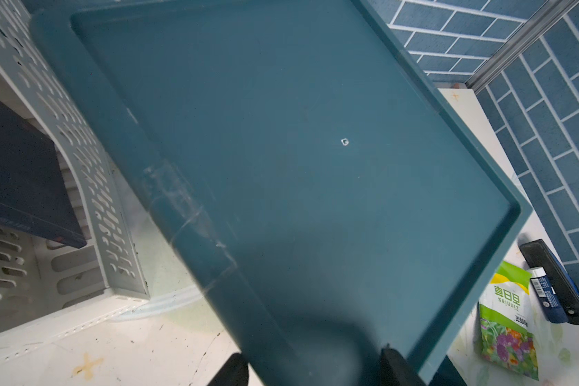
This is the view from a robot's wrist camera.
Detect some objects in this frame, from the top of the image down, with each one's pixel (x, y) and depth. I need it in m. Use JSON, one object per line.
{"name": "green seed packet", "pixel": [505, 311], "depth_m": 0.407}
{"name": "blue glue stick", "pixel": [553, 311], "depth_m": 0.437}

